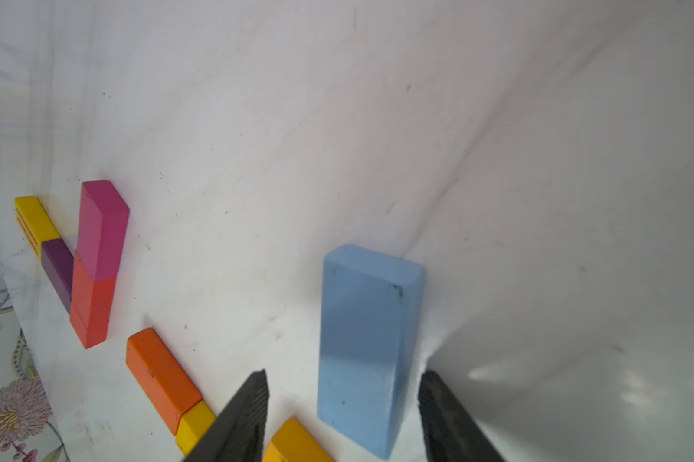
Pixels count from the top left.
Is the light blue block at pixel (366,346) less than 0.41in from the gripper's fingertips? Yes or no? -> No
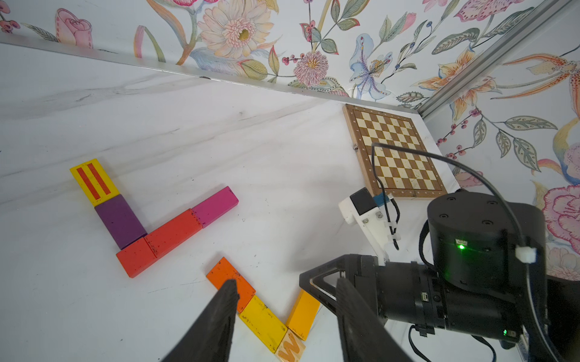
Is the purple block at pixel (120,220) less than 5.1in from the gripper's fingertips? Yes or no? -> No
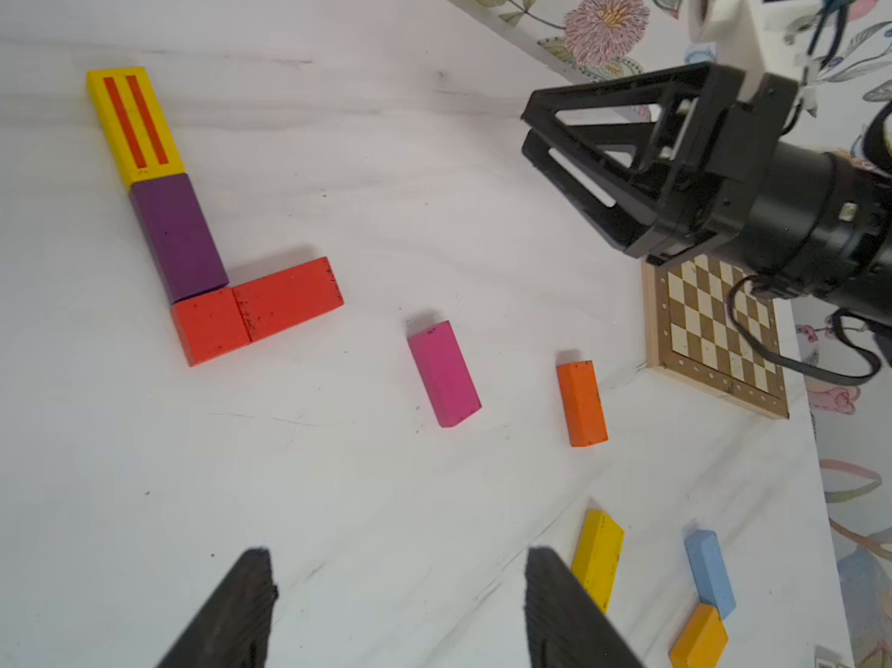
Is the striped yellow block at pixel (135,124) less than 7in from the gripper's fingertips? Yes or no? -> No
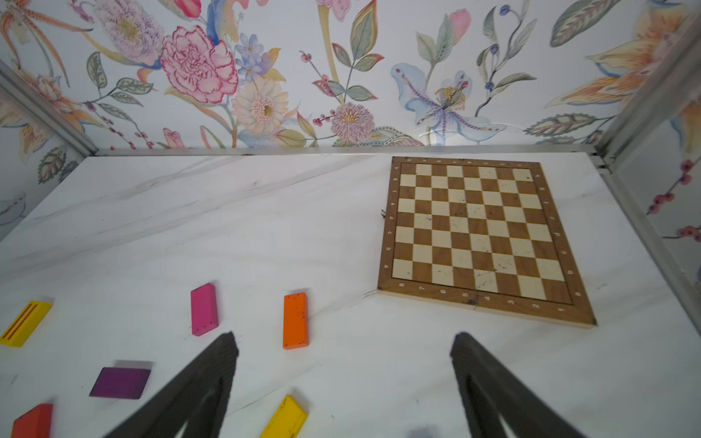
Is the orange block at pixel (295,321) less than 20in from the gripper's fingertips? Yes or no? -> Yes
